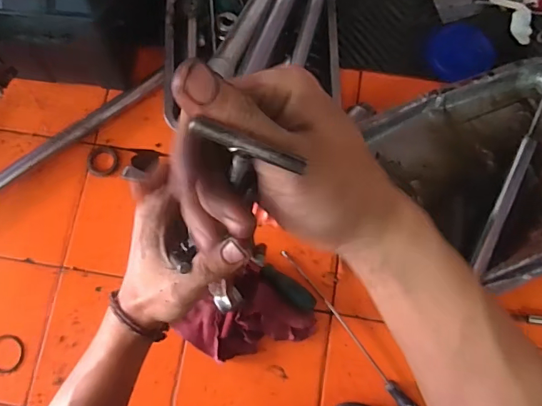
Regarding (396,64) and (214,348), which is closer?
(214,348)

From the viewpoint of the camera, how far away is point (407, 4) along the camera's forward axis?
0.83 meters

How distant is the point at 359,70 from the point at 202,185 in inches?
25.21

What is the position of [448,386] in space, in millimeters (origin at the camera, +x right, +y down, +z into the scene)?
(109, 116, 286)

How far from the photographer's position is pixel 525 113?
76.4cm

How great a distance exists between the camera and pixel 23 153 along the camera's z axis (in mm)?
705

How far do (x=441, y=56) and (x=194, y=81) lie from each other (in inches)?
28.05

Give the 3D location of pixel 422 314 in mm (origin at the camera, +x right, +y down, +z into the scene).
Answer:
(85, 65, 264)

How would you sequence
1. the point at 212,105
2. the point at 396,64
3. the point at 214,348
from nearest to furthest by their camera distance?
the point at 212,105, the point at 214,348, the point at 396,64

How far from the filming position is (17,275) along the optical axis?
0.65 metres

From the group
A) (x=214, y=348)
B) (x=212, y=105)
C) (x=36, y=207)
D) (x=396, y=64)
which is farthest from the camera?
(x=396, y=64)

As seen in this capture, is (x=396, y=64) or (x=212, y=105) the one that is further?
(x=396, y=64)

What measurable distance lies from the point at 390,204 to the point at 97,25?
521 mm

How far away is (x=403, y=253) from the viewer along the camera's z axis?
0.811ft

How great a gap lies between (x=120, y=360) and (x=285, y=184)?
0.21 meters

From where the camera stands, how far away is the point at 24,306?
628 millimetres

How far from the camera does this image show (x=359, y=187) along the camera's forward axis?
22.0cm

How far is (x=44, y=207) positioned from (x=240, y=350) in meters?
0.37

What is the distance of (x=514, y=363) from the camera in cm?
26.8

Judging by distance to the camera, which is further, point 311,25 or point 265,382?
point 311,25

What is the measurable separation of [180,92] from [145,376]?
52.9 centimetres

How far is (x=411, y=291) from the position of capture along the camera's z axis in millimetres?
259

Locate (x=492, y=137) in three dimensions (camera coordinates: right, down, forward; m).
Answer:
(0.351, -0.099, 0.782)
